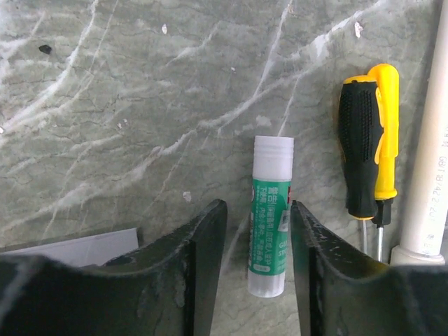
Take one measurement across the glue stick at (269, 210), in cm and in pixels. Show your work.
True size ≈ 8.0 cm
Edge pixels: (265, 297), (274, 136)
Size in pixels = √((274 - 265)² + (297 - 136)²) = 161 px
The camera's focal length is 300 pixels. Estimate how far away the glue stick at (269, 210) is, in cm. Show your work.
Distance from the camera = focal length × true size / size in pixels = 300 × 8.0 / 161 = 14.9 cm
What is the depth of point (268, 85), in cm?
15.9
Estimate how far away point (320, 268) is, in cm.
7.2
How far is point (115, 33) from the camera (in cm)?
12.3
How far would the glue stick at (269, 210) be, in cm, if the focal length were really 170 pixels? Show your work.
Distance from the camera = focal length × true size / size in pixels = 170 × 8.0 / 161 = 8.4 cm
